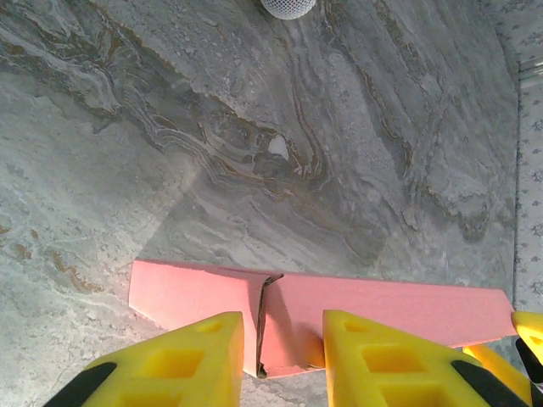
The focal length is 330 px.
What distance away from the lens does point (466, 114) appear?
1.684ft

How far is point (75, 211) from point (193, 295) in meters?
0.095

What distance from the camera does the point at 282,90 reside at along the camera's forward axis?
0.912ft

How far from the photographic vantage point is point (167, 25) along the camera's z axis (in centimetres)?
21.7

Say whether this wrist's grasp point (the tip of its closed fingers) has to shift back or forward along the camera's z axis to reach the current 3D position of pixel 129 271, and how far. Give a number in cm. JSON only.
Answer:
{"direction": "forward", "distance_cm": 10.3}

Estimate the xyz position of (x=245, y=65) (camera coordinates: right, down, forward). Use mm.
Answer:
(-23, -106, 255)

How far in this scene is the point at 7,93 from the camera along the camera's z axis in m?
0.164

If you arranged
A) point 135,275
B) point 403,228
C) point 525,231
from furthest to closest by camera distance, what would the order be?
point 525,231 → point 403,228 → point 135,275

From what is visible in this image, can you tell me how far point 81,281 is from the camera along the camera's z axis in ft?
0.589

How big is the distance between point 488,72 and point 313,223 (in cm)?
51.6

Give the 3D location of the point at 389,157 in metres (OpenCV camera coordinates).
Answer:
(0.127, -0.052, 0.372)

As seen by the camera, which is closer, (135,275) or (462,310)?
(462,310)

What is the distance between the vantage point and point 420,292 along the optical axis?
15.2 centimetres

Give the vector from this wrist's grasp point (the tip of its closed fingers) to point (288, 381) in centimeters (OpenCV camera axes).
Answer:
(0.9, 10.8, 17.4)

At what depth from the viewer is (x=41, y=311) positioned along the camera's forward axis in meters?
0.168

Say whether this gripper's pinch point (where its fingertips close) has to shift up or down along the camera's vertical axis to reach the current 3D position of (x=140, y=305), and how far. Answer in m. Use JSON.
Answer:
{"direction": "down", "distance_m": 0.020}

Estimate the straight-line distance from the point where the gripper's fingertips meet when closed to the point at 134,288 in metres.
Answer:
0.127

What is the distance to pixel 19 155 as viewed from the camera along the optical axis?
0.542ft

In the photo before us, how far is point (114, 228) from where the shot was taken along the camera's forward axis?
192 mm

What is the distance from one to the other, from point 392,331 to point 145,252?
16.5 centimetres

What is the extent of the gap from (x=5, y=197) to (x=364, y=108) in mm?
308

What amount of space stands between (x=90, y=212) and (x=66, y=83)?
0.071 meters

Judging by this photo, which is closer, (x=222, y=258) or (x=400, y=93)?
(x=222, y=258)

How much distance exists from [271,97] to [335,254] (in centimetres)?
15.1

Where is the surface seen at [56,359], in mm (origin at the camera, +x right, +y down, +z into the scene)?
(-114, 81, 171)

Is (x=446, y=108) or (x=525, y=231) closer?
(x=446, y=108)

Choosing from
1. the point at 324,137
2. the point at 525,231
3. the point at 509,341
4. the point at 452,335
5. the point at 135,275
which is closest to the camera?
the point at 452,335
